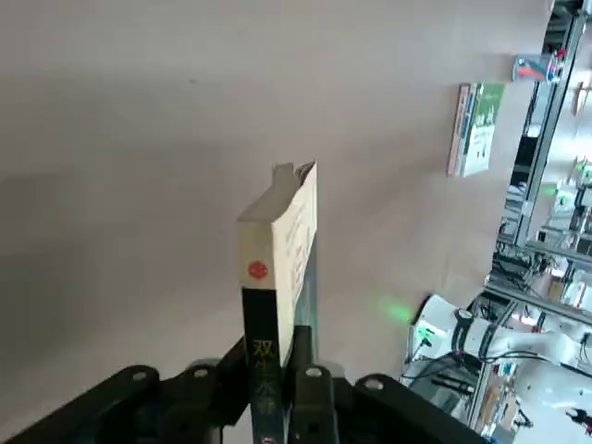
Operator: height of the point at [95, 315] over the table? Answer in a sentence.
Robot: Relative to the table, the height of the point at [95, 315] is 0 mm.
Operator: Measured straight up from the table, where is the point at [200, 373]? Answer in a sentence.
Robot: Measured up from the table, the point at [200, 373] is at 301 mm.
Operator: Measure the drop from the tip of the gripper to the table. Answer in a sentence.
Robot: To bring its tips level with the table, the hand must descend 287 mm.
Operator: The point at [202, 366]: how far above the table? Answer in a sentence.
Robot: Relative to the table, the height of the point at [202, 366] is 298 mm.
